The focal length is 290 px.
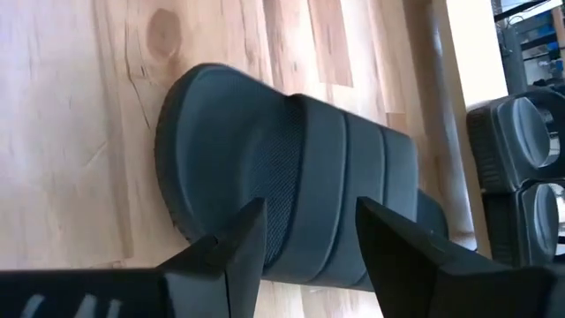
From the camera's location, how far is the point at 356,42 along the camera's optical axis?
25.0 cm

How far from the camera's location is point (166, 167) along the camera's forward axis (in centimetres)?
11.5

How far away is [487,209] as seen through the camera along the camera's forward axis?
0.270 m

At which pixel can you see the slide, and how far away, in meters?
(300, 207), 0.123 meters

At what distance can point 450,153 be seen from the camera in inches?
14.09

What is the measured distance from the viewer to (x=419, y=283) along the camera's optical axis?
0.211 feet

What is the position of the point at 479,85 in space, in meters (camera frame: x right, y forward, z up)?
(0.216, 0.321, 0.083)

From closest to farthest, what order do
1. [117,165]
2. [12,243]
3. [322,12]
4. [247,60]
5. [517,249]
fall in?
1. [12,243]
2. [117,165]
3. [247,60]
4. [322,12]
5. [517,249]

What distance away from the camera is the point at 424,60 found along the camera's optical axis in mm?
338

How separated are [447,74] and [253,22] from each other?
0.728 ft

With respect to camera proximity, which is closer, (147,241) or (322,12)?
(147,241)

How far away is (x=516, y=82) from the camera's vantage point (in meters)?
2.355

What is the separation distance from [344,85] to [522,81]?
2.884m

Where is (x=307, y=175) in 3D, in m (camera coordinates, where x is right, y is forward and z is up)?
(0.008, 0.126, -0.007)

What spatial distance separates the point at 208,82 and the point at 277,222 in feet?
0.219

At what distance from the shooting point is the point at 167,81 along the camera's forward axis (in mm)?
137

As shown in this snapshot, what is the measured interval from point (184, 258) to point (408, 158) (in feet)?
0.411

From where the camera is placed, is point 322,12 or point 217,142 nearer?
point 217,142
